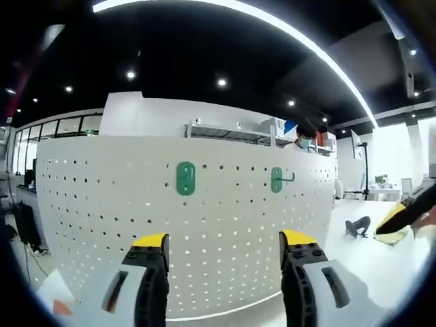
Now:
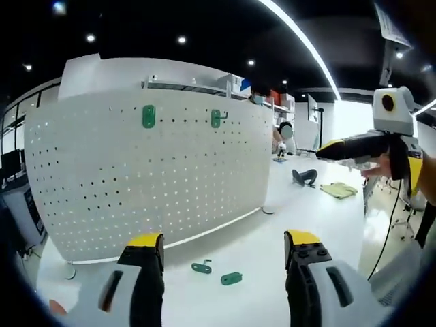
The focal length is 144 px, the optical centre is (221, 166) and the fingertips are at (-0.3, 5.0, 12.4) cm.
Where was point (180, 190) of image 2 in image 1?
[224, 258]
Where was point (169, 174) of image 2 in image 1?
[211, 239]
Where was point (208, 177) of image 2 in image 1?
[263, 241]
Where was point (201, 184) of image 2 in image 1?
[253, 249]
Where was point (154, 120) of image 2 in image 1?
[195, 184]
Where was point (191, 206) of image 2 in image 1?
[236, 275]
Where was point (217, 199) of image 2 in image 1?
[270, 265]
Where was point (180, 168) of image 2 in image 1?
[226, 233]
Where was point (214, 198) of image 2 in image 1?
[267, 264]
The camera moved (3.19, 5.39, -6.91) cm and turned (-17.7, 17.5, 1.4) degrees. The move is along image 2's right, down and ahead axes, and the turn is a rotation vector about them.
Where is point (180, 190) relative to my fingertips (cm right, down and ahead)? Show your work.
Match in image 1: (224, 258)
Lens distortion: too large to triangulate
Estimated depth ~ 31.0 cm
Right of the camera ~ -9.3 cm
Down from the camera ~ 5.2 cm
Offset = (right, down, depth) - fingertips = (-9.3, 5.2, 31.0) - (-0.3, 5.0, 12.4) = (-9.0, 0.2, 18.6) cm
Would closing now pinch that exact spot? no
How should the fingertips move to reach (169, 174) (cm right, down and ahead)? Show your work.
Match in image 1: (211, 239)
Lens distortion: too large to triangulate
Estimated depth ~ 28.7 cm
Right of the camera ~ -10.9 cm
Down from the camera ~ 1.5 cm
Offset = (right, down, depth) - fingertips = (-10.9, 1.5, 28.7) - (-0.3, 5.0, 12.4) = (-10.6, -3.5, 16.3) cm
Would closing now pinch that exact spot? no
